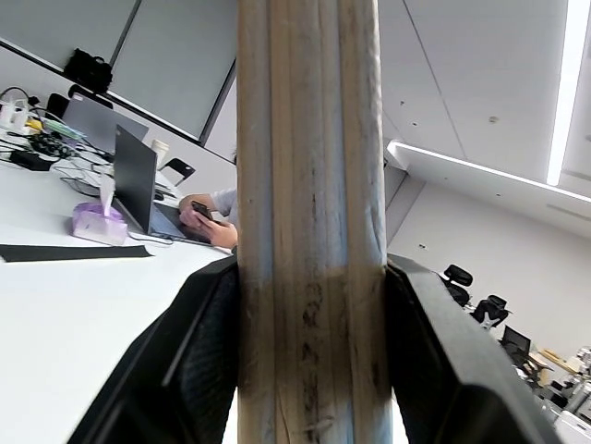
> Camera-to-spot at pixel (439, 299) range?
0.063 metres.
> Camera-to-spot at pixel (107, 212) range?
0.642 metres.
> Camera-to-spot at pixel (248, 411) range?
0.077 metres.
> Camera-to-spot at pixel (287, 75) range?
0.080 metres.
